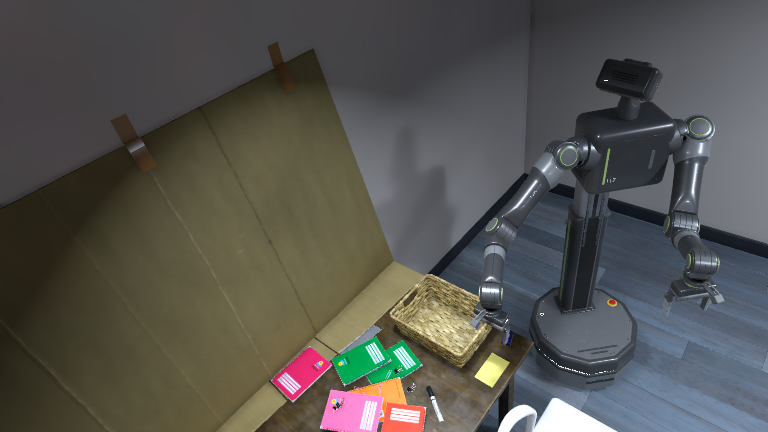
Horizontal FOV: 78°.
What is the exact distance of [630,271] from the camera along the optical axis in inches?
118.06

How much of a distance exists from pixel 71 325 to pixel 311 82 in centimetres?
113.4

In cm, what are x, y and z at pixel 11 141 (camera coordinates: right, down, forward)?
(-93.8, -18.8, 119.8)

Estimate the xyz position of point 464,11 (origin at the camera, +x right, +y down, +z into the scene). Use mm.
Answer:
(421, -1068, 2484)

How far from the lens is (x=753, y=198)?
278.6 centimetres

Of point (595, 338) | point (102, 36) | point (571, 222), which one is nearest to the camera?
point (102, 36)

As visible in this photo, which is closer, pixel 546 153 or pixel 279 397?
pixel 546 153

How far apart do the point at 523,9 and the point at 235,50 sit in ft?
6.76

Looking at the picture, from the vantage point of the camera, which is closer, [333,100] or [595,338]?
[333,100]

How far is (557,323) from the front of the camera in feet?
8.13

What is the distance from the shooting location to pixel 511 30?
2.92 m

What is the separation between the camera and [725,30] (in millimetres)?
2421

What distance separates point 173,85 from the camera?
1.46 m

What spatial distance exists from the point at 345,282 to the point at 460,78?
1.34 metres

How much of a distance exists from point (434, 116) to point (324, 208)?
956 mm

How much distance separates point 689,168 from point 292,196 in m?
1.42

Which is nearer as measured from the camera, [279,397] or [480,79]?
[279,397]

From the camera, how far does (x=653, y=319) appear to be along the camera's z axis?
2708 mm

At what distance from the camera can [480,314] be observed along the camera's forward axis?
1548 mm

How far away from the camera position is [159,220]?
4.935 feet

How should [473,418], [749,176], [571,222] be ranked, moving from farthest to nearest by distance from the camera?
1. [749,176]
2. [571,222]
3. [473,418]

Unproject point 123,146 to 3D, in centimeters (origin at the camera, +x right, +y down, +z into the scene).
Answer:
(-76.6, -20.4, 139.8)

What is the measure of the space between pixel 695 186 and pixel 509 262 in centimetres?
166.8
